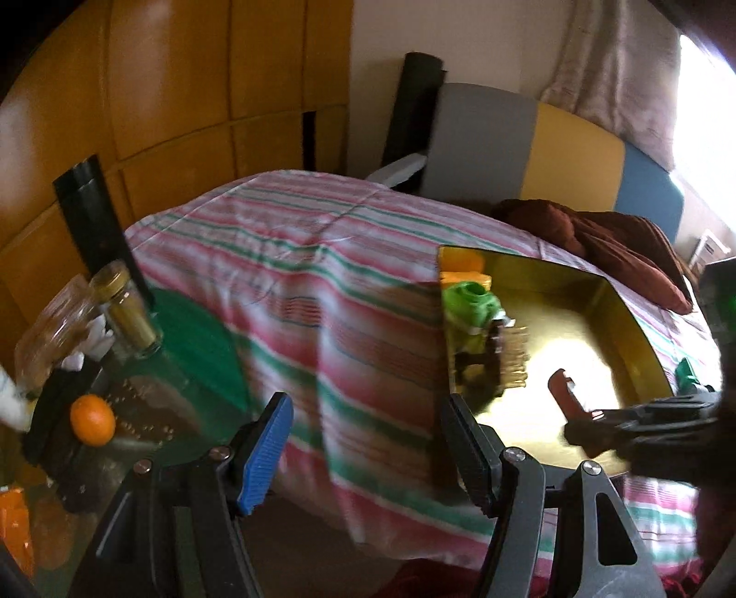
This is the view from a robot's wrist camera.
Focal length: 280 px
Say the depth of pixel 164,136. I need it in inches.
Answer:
18.4 in
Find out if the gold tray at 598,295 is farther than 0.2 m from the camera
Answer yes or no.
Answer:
yes
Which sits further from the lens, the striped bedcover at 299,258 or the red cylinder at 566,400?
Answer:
the striped bedcover
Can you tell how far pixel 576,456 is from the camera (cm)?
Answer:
18.6 cm
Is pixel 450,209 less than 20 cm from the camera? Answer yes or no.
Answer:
no
